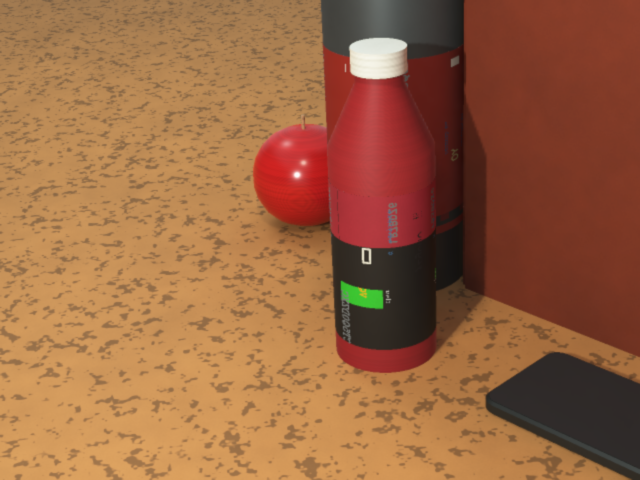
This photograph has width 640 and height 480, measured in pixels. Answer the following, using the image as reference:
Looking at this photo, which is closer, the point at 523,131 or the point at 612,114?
the point at 612,114

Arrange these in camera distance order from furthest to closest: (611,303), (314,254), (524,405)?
(314,254) > (611,303) > (524,405)

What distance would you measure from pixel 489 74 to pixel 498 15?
36 mm

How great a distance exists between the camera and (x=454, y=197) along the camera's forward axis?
753 mm

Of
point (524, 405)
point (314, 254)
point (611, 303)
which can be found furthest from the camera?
point (314, 254)

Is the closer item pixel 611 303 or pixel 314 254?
pixel 611 303

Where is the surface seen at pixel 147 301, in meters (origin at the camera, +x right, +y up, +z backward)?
(-0.111, -0.039, -0.775)

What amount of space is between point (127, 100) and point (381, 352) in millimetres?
548

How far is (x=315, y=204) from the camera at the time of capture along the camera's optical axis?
32.77 inches

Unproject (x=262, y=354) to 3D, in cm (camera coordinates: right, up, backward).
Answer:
(-3.4, -6.7, -70.9)

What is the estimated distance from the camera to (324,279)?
0.791 m

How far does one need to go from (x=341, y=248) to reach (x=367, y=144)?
65 mm

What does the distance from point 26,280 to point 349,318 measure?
251 mm

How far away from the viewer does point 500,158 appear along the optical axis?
71.3cm

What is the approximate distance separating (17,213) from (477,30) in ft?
1.311

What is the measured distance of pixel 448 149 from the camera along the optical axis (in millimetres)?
734

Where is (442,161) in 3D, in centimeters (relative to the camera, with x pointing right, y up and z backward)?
(7.4, 4.8, -73.4)

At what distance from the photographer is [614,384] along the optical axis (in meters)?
0.647

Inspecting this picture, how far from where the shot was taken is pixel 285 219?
33.40 inches

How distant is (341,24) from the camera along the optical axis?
0.703 m

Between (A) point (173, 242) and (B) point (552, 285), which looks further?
(A) point (173, 242)

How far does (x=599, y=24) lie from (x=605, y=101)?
1.63 inches

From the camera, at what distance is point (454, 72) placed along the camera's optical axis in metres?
0.718
